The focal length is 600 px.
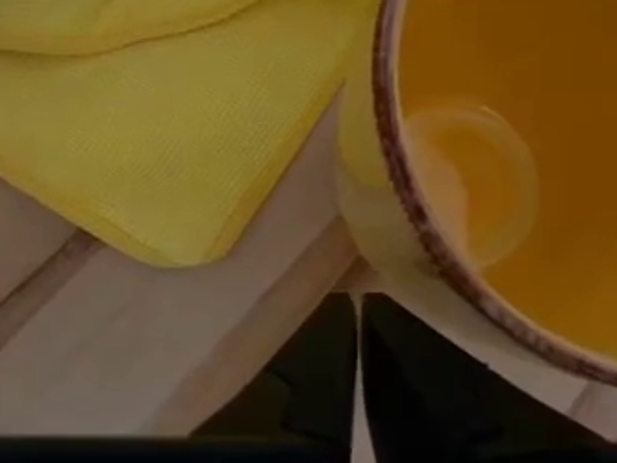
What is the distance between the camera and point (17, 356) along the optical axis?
166 millimetres

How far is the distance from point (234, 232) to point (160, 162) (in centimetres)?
2.8

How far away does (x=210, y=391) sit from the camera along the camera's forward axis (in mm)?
170

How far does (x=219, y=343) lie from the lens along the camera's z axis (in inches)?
6.75

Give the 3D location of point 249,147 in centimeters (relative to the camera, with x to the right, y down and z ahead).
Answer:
(-1.7, -2.4, 16.8)

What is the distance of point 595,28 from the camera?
5.29 inches

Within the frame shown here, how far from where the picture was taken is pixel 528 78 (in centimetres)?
15.8

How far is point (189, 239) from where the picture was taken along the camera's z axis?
0.16 m

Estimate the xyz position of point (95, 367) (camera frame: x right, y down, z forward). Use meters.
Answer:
(-0.059, 0.038, 0.168)

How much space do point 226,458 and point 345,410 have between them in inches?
1.32

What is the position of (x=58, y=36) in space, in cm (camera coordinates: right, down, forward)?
(-6.8, -5.3, 16.2)

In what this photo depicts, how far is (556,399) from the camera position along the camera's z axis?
180mm

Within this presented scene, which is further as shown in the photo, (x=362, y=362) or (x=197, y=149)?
(x=197, y=149)

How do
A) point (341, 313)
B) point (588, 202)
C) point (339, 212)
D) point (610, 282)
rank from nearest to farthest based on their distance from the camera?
point (341, 313), point (610, 282), point (588, 202), point (339, 212)

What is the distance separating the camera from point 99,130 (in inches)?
6.42

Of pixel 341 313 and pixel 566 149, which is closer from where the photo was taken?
pixel 341 313

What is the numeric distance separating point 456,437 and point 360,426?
11.9cm

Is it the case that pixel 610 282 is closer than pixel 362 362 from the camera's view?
No

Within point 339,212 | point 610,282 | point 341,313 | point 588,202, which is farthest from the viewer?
point 339,212

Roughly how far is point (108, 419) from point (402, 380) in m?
0.12

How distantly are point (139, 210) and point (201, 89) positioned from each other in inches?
1.51

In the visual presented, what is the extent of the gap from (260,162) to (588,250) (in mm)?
89

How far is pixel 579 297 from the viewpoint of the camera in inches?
5.40
